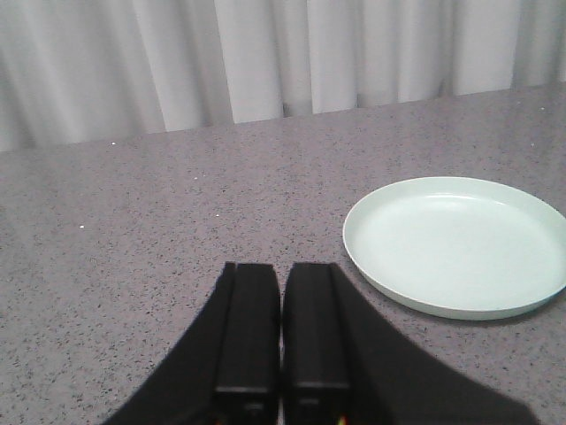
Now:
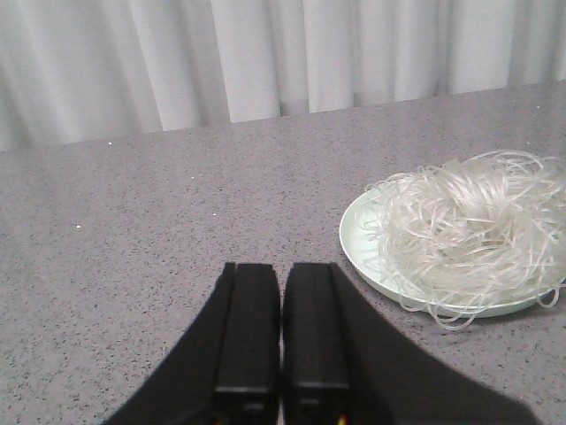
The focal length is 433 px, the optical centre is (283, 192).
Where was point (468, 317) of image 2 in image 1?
[473, 319]
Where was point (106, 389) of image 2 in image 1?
[109, 389]
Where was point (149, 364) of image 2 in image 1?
[152, 364]
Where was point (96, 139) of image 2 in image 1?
[100, 139]
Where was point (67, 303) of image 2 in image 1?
[71, 303]
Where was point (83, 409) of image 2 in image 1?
[86, 409]
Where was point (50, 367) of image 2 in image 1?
[54, 367]
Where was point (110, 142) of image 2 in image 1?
[113, 143]
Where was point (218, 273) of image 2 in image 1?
[220, 273]
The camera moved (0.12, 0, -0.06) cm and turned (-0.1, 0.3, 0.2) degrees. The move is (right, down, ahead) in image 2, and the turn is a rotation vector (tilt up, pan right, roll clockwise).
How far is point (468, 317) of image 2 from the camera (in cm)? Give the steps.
In image 1: (473, 319)
Lens distortion: small
Without the rotation = (473, 319) rotated by (0.1, -0.3, -0.2) degrees = (471, 317)
Parallax in x = 471 - 468 = 3 px, too small to triangulate
Estimated depth: about 31.1 cm
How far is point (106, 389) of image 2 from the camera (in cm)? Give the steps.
In image 1: (109, 389)
Lens distortion: small
Without the rotation = (109, 389) rotated by (0.1, -0.3, -0.2) degrees = (107, 389)
Parallax in x = 107 - 106 = 1 px, too small to triangulate
Estimated depth: about 30.1 cm
